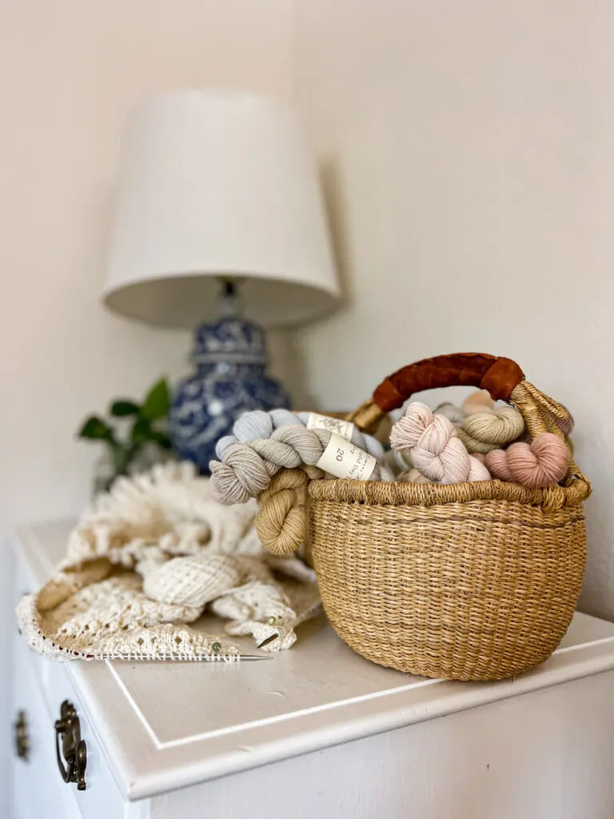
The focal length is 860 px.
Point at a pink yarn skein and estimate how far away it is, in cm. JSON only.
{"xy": [436, 446], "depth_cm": 67.8}
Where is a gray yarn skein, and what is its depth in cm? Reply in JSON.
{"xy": [269, 459], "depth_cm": 69.6}
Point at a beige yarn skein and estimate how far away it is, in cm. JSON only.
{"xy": [491, 429], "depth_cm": 70.6}
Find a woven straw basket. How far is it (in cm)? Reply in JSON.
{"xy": [444, 545], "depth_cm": 65.7}
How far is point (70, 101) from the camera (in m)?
1.366
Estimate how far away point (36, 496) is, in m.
1.354
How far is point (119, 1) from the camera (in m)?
1.398
